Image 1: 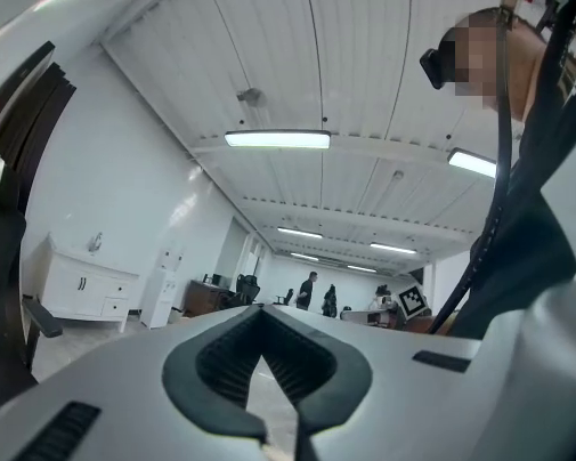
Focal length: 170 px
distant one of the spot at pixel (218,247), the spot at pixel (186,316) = spot at pixel (218,247)
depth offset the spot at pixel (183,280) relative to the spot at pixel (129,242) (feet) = 4
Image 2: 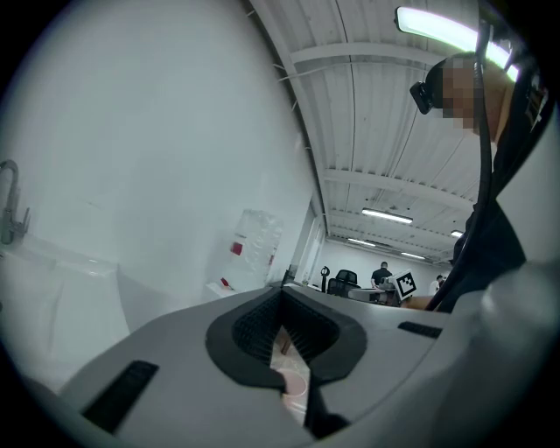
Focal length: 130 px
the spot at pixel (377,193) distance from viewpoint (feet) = 8
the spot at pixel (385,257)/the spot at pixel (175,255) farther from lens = spot at pixel (385,257)
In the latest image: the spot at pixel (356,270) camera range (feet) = 13
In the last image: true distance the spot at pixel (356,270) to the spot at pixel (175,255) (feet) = 16
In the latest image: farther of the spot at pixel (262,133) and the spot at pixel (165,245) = spot at pixel (262,133)
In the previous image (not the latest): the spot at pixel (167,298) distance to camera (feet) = 7
